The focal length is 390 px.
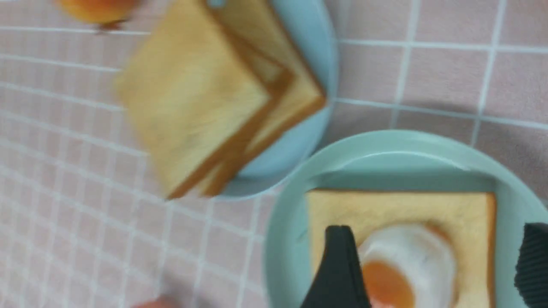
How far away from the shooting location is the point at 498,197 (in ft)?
0.714

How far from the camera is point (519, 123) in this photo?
0.711 feet

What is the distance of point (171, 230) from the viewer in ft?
1.210

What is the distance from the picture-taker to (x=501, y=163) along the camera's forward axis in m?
0.222

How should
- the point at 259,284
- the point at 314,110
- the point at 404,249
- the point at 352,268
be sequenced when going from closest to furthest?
1. the point at 352,268
2. the point at 404,249
3. the point at 314,110
4. the point at 259,284

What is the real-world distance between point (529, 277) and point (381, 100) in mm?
169

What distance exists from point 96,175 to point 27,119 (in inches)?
6.84

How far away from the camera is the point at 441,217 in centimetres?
21.9

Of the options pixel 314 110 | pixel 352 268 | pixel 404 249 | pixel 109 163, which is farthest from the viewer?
pixel 109 163

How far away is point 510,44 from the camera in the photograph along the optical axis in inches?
8.59

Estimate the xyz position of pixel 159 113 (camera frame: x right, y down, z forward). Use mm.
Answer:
(-94, -36, 299)

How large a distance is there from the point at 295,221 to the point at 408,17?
0.158 meters

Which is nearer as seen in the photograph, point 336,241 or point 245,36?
point 336,241

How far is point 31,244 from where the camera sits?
50.9 cm

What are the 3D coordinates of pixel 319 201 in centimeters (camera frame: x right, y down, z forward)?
(2.5, 2.7, 26.0)

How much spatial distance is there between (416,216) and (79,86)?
15.99 inches

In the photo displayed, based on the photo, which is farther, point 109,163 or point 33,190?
point 33,190

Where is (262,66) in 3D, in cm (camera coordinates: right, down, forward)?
(-1.4, -6.4, 26.3)

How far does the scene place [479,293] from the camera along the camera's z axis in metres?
0.211

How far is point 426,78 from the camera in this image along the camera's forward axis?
0.243 metres

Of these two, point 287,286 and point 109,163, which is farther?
point 109,163

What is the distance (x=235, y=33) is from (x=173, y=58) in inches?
1.96

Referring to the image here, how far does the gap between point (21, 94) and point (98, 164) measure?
0.667 ft
